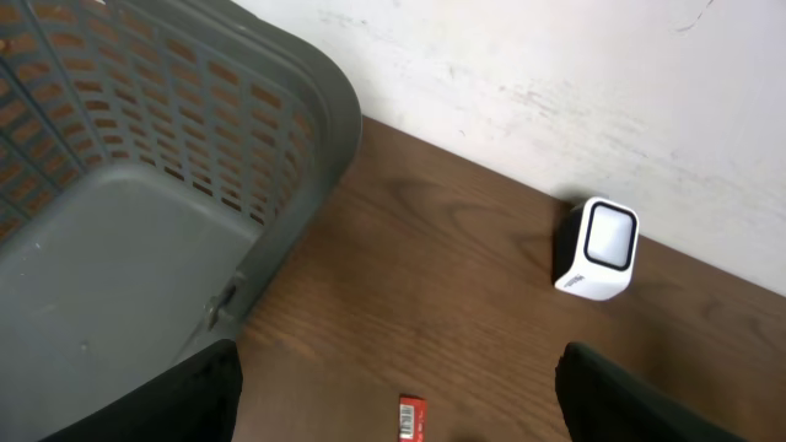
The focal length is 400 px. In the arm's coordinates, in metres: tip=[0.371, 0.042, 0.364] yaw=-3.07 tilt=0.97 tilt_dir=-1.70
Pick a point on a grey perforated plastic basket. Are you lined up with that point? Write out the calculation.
Grey perforated plastic basket: at (181, 116)
Spot straight below the gripper: (291, 414)
Error right in the image ≈ -0.142 m
Error up in the image ≈ 0.247 m
Image right, in the arm's axes = (cos(yaw), sin(yaw)) = (cos(-3.07), sin(-3.07)) = (-0.997, -0.072)
Image up, in the arm's axes = (-sin(yaw), cos(yaw)) = (0.072, -0.997)
Move = error right × image right + error up × image up = -0.142 × (-0.997, -0.072) + 0.247 × (0.072, -0.997) = (0.159, -0.236) m
Target = tip + move = (0.371, 0.042) + (0.159, -0.236) = (0.530, -0.194) m
Length of the move = √(0.159² + (-0.236)²) = 0.285 m
Lined up (within 0.02 m)? 0.285 ≥ 0.02, so no
